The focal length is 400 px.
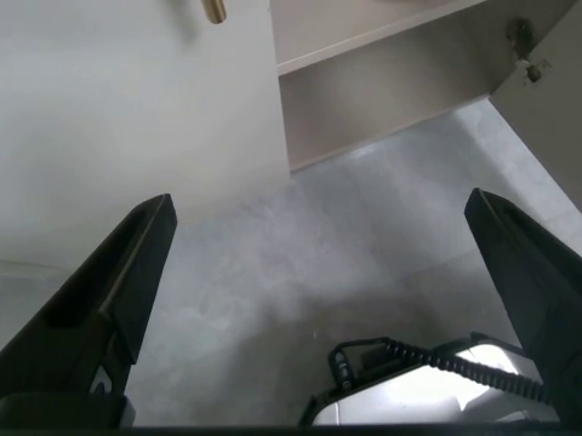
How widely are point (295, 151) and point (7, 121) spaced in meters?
0.423

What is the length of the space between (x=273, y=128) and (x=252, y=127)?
1.01 inches

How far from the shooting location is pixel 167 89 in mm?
263

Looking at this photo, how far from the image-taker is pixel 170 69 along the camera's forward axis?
24.5cm

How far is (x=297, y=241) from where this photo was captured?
28.00 inches

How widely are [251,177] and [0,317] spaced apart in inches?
15.53

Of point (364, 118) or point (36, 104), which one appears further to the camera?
point (364, 118)

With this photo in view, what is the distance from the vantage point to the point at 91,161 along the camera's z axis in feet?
1.011

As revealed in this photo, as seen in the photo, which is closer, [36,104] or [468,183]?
[36,104]

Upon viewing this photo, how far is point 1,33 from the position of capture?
0.177 metres

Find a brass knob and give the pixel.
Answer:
[215, 10]

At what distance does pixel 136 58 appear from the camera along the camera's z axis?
0.225m

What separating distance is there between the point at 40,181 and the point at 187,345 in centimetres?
46.0

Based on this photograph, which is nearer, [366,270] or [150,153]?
[150,153]

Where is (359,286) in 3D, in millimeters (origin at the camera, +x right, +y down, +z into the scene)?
(123, 124, 702)

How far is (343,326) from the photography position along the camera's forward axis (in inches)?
27.05

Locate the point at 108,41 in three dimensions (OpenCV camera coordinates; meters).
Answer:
(-0.097, -0.093, 0.206)

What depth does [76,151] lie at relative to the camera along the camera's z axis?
0.287m
